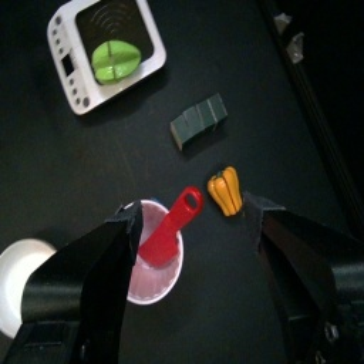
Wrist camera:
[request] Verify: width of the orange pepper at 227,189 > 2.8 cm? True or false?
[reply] true
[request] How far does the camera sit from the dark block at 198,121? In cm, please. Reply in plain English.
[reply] The estimated depth of the dark block at 198,121 from the camera is 38.7 cm.
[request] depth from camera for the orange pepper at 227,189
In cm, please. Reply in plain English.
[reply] In this image, the depth of the orange pepper at 227,189 is roughly 36.7 cm.
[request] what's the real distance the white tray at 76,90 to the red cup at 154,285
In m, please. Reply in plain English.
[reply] The distance separating the white tray at 76,90 and the red cup at 154,285 is roughly 0.287 m.
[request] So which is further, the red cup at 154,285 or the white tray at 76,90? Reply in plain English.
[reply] As for the red cup at 154,285 and the white tray at 76,90, the farther away is the white tray.
